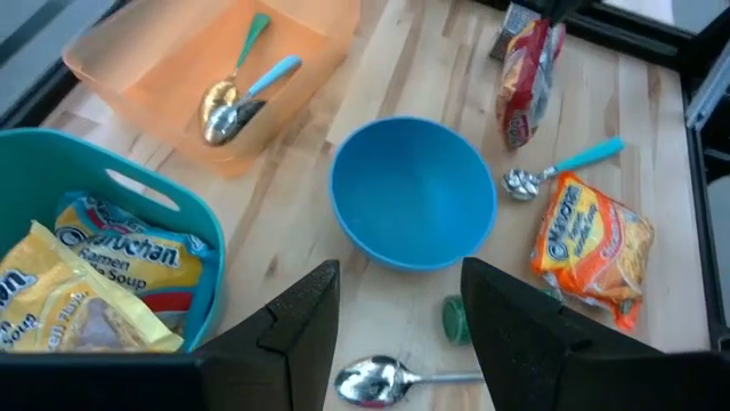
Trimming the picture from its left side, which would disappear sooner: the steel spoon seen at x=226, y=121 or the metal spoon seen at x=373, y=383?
the steel spoon
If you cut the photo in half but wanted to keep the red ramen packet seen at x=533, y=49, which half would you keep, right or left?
right
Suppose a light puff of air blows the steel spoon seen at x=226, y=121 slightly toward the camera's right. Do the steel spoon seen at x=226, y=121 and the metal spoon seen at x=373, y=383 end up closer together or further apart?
closer together
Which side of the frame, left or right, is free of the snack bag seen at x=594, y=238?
left
